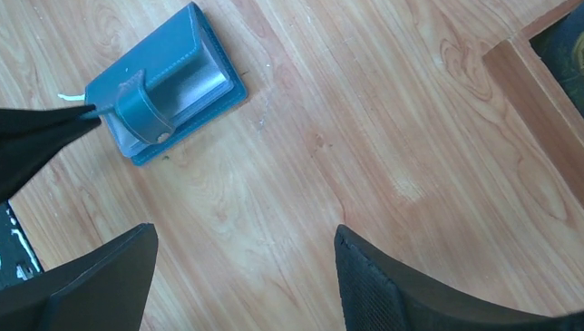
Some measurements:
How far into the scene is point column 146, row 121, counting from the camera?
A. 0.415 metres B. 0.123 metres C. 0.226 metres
C
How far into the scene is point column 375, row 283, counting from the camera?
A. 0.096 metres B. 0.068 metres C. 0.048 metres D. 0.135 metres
A
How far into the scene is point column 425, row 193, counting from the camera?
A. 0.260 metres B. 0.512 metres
A
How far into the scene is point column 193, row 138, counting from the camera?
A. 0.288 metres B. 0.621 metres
A
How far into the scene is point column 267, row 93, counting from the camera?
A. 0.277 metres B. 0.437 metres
A
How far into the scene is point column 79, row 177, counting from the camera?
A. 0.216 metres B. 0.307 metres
B
